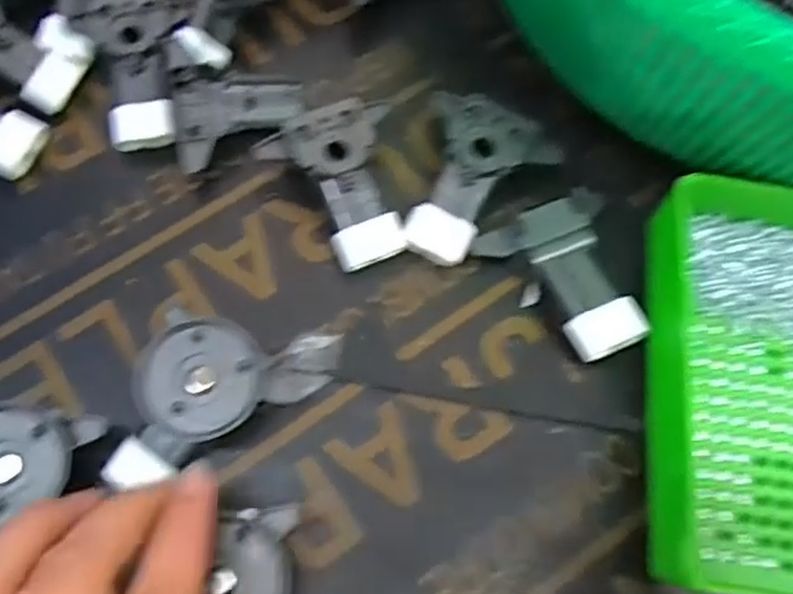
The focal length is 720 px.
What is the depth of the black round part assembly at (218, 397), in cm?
26.7
